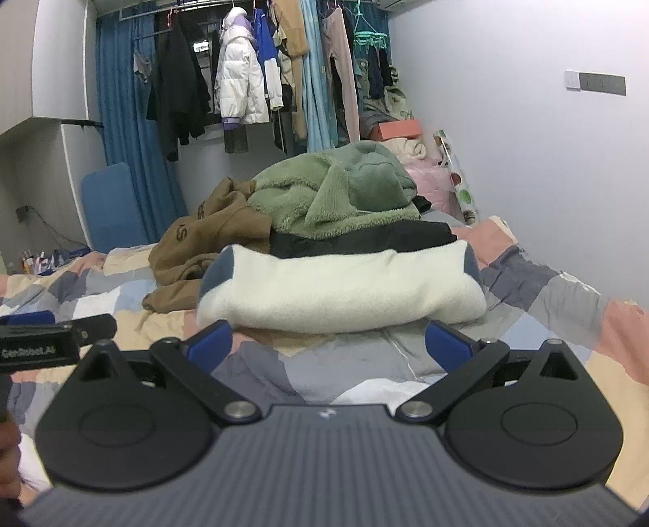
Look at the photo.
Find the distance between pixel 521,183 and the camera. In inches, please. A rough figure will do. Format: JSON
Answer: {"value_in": 64}
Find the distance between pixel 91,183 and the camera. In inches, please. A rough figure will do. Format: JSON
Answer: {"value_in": 55}
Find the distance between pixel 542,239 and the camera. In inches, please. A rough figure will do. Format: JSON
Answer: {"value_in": 62}
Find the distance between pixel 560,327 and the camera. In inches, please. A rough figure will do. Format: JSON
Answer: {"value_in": 16}
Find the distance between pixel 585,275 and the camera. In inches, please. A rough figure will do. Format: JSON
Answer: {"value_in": 51}
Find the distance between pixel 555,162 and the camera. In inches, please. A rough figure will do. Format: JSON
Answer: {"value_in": 52}
